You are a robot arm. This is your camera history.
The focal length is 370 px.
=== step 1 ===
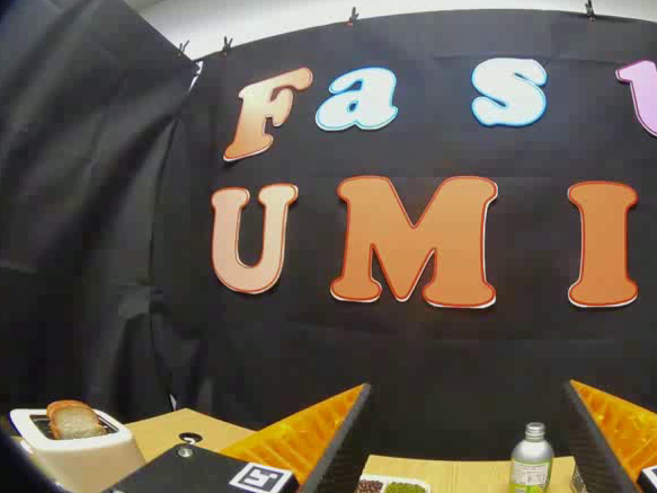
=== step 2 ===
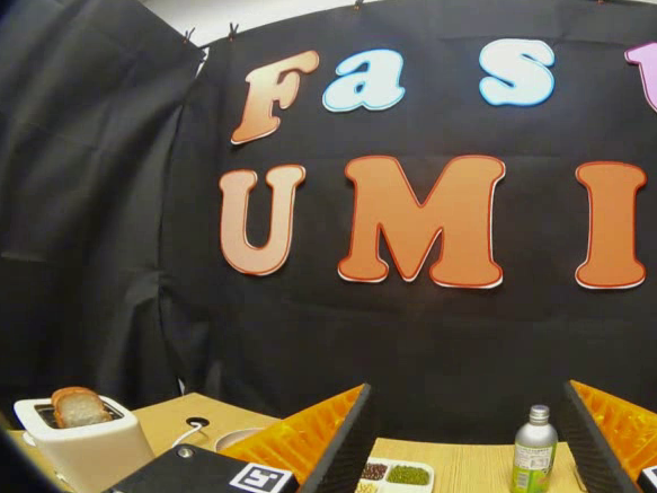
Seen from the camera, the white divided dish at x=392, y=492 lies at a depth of 44.3cm.
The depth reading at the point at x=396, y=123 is 85.7cm.
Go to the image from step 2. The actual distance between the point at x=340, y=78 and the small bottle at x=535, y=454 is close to 108.0cm.
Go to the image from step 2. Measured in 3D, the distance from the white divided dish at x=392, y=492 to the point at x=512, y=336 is 43.5cm.
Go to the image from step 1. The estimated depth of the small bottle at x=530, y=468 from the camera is 35.6cm.
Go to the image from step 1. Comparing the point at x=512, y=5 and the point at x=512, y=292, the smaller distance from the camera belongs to the point at x=512, y=292.
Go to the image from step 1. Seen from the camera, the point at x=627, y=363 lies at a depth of 54.3cm.
